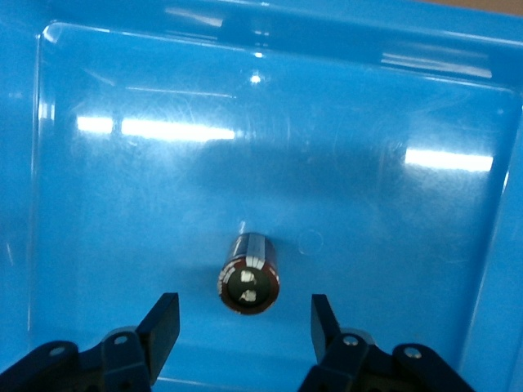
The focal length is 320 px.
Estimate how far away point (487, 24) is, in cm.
14.8
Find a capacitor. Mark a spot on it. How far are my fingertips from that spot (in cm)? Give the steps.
Where the fingertips would meet: pixel (244, 319), depth: about 16.4 cm
Capacitor: pixel (248, 279), depth: about 15.4 cm
Ahead = object depth - fingertip depth = 15.4 - 16.4 = -1.0 cm
Right of the fingertips: about 0.3 cm
Down from the fingertips: about -2.3 cm
Total distance = sqrt(ahead^2 + right^2 + down^2) = sqrt((-1.0)^2 + 0.3^2 + (-2.3)^2) = 2.5 cm
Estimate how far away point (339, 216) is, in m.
0.197
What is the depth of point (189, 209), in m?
0.195
